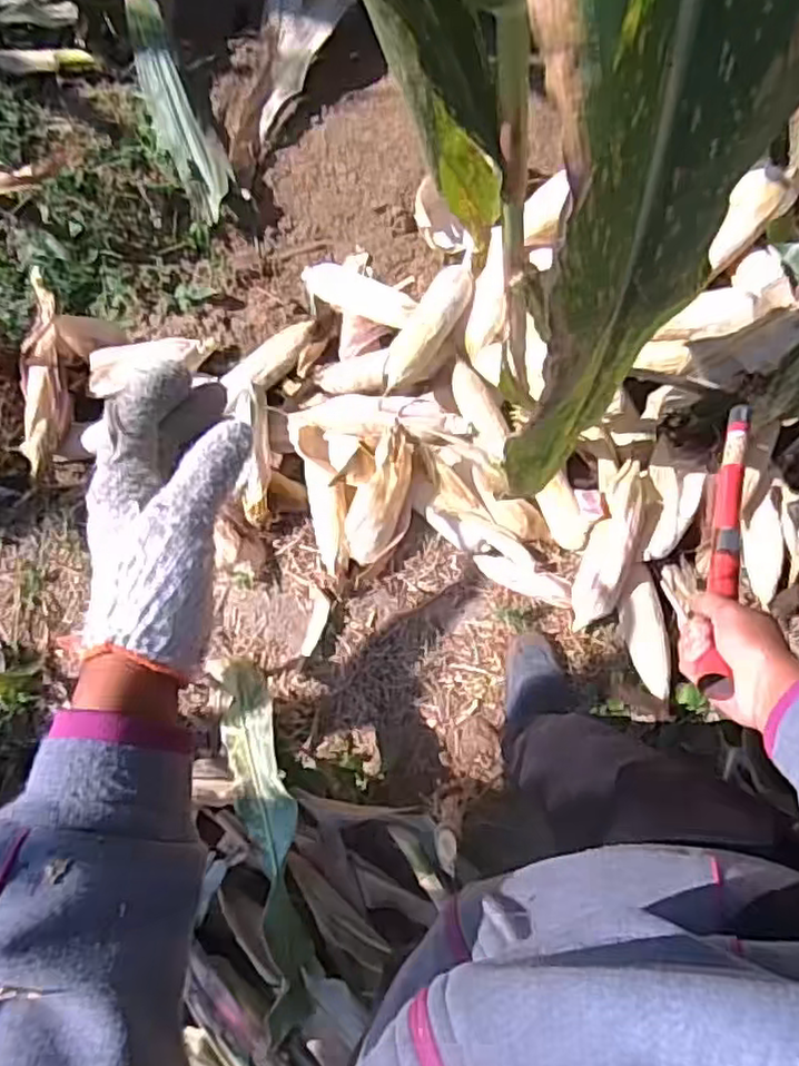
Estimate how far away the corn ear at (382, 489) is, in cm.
123.0
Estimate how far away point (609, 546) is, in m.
1.127
